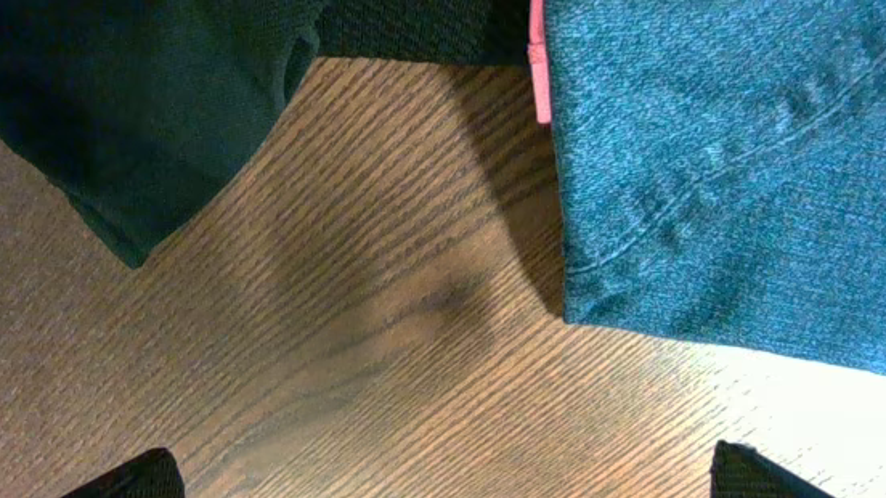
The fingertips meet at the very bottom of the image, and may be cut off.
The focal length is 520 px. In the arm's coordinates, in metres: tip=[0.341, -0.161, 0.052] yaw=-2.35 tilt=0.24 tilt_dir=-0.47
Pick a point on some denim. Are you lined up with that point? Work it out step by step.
Denim: at (748, 111)
Going straight down, the gripper lands at: (445, 363)
Error right in the image ≈ 0.070 m
Error up in the image ≈ 0.070 m
Image right, in the arm's axes = (cos(yaw), sin(yaw)) = (cos(-2.35), sin(-2.35)) = (-0.703, -0.711)
Image up, in the arm's axes = (-sin(yaw), cos(yaw)) = (0.711, -0.703)
Move = error right * image right + error up * image up = 0.070 * (-0.703, -0.711) + 0.070 * (0.711, -0.703) = (0.001, -0.099) m
New position = tip + move = (0.341, -0.161) + (0.001, -0.099) = (0.342, -0.260) m
Distance to move = sqrt(0.001^2 + (-0.099)^2) = 0.099 m
Lined up (within 0.02 m)? 0.099 >= 0.02, so no
